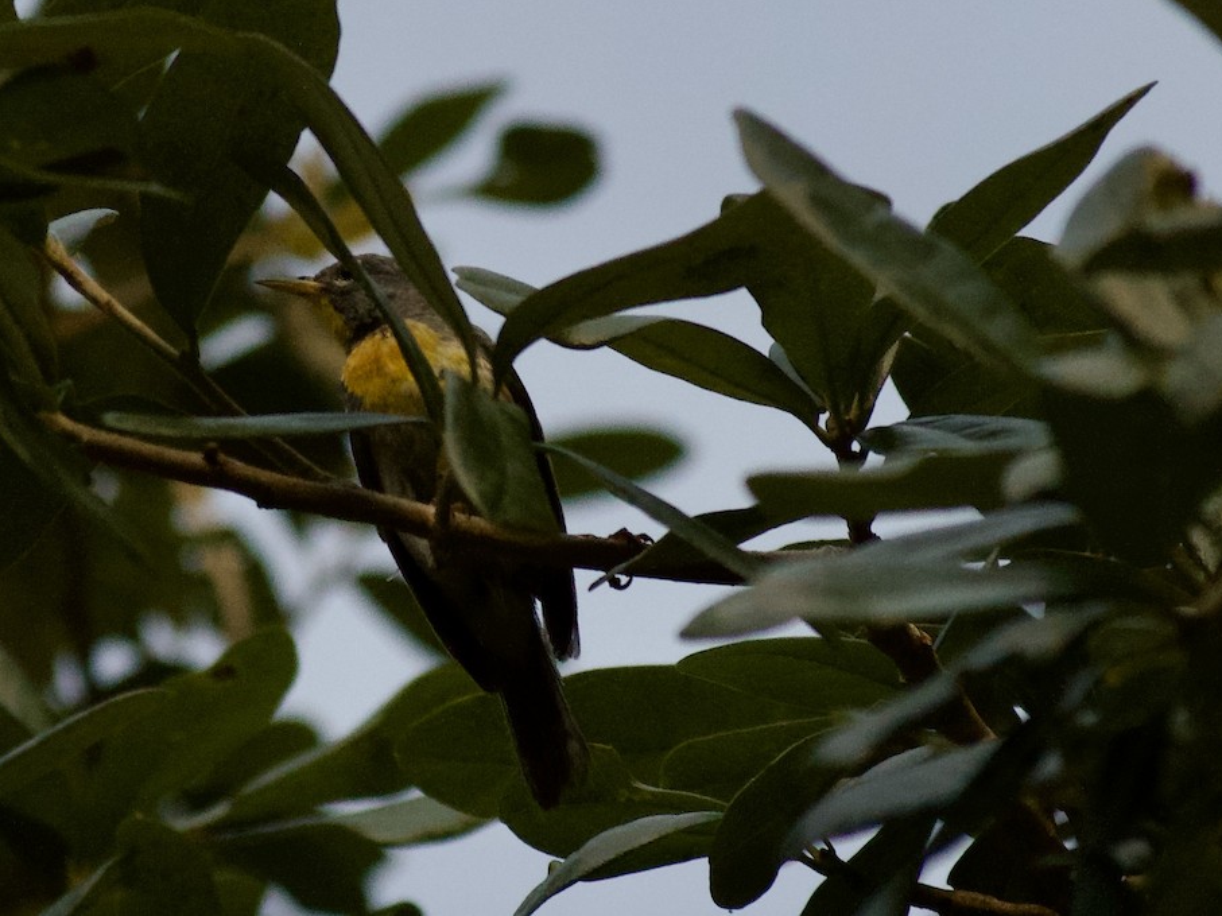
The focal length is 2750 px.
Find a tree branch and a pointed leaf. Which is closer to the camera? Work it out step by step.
Tree branch: pixel (373, 505), depth ≈ 62.3 cm
Pointed leaf: pixel (893, 253), depth ≈ 53.2 cm
Depths: 53.2 < 62.3
Answer: pointed leaf
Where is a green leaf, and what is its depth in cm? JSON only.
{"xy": [916, 577], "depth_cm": 51.2}
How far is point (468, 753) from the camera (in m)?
0.743
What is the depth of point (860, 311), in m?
0.647
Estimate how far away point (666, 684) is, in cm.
71.4
